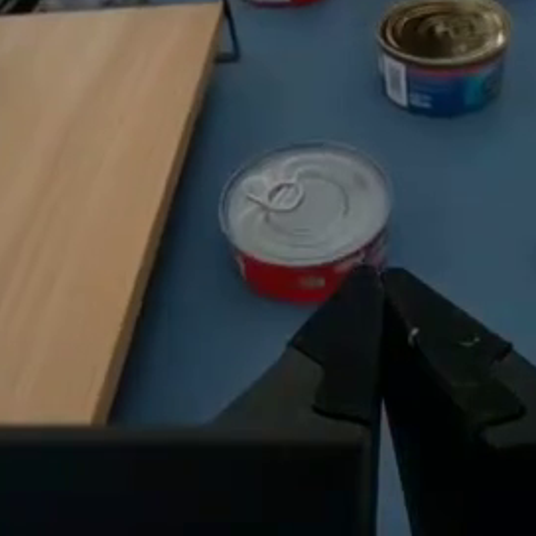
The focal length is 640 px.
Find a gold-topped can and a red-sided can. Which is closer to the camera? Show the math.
Gold-topped can: at (446, 28), depth ≈ 40.3 cm
Red-sided can: at (306, 201), depth ≈ 31.8 cm
Comparison: 31.8 < 40.3
Closer: red-sided can
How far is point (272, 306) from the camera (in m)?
0.310
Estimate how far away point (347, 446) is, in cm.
3.5
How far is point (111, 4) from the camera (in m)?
0.507
